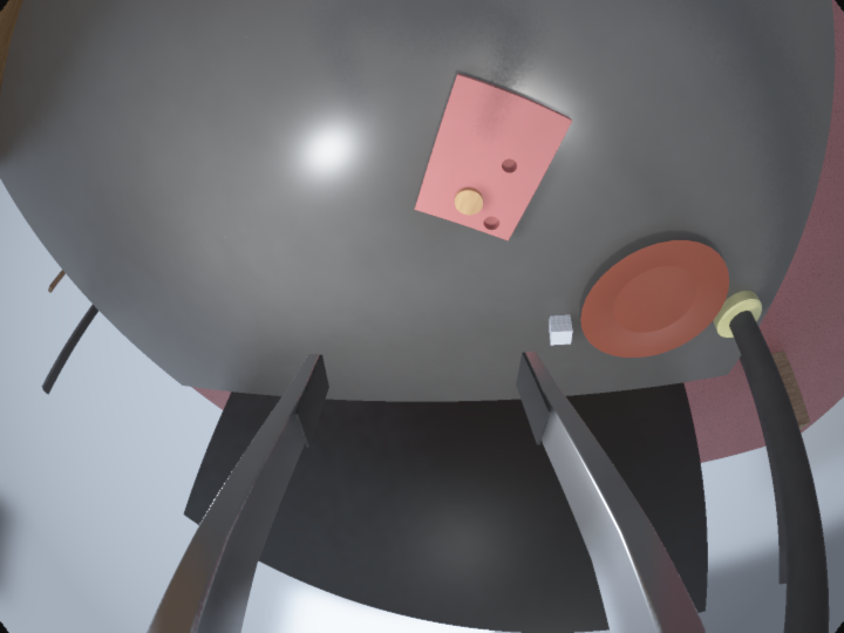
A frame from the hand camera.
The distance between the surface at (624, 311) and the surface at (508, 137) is 28.6 cm.
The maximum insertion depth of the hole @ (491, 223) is 1.0 cm.
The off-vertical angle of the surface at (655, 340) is 74°.
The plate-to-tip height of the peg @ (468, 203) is 0.7 cm.
